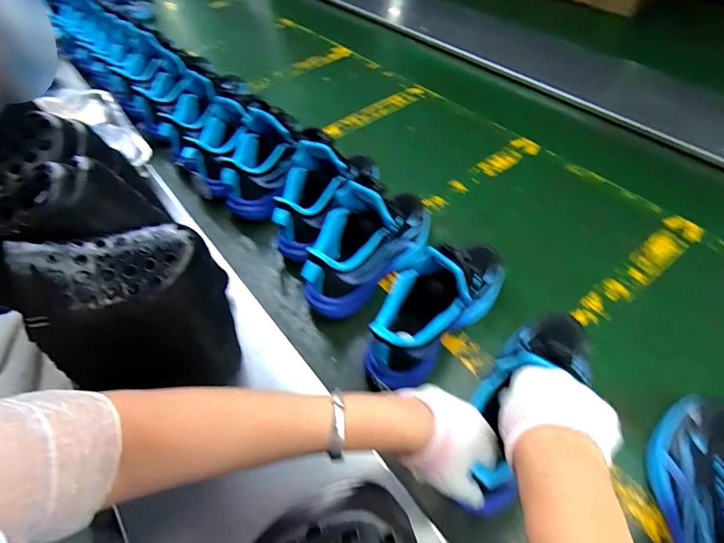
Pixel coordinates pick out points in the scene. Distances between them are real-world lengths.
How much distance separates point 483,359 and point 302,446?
0.298 metres

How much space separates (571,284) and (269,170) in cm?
56.7

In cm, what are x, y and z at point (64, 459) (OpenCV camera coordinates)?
(-16.9, 10.7, 23.4)

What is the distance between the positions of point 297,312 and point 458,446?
32.2cm

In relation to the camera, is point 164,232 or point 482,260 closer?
point 164,232

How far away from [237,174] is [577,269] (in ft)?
2.000

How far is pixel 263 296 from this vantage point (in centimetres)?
59.6

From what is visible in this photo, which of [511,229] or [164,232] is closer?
[164,232]

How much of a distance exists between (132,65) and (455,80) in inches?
32.61

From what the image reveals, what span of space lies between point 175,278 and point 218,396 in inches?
4.64

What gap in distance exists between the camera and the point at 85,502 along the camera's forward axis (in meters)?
0.239

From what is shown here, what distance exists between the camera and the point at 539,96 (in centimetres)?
98.5

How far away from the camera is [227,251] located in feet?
2.273

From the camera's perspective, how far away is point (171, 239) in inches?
14.51

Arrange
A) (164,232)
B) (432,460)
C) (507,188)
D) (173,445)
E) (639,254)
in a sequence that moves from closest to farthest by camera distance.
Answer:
(173,445), (432,460), (164,232), (639,254), (507,188)

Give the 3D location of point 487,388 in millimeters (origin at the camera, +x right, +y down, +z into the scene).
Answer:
(120, 113, 397)

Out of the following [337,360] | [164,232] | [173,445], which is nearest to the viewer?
[173,445]

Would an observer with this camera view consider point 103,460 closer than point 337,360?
Yes

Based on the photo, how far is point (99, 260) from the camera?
0.345 m

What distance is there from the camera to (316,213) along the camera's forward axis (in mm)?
593

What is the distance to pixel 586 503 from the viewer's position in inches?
9.00

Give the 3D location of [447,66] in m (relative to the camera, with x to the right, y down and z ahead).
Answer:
(0.240, -0.576, 1.158)

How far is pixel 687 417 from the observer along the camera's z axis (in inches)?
17.02
